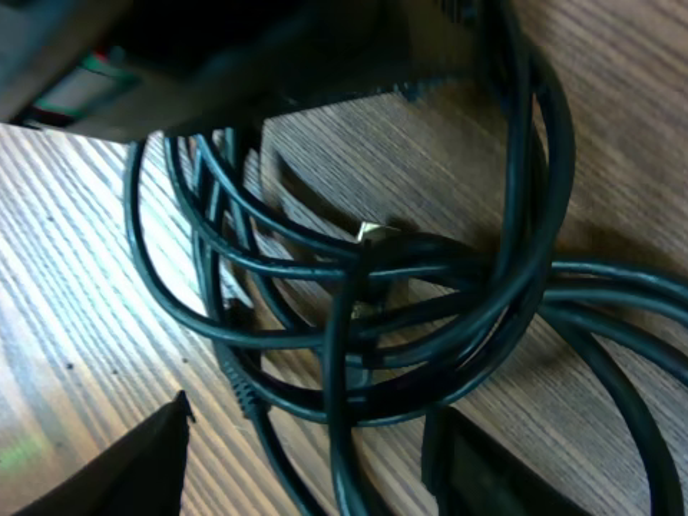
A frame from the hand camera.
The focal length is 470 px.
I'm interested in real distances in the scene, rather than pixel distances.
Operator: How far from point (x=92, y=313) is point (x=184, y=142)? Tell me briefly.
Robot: That's roughly 87 mm.
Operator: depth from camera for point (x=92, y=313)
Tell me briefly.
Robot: Roughly 194 mm from the viewpoint.
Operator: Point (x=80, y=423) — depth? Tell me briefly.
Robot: 203 mm from the camera.
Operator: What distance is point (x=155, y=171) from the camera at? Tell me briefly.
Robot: Roughly 176 mm.
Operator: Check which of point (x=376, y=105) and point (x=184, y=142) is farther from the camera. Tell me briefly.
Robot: That would be point (x=184, y=142).
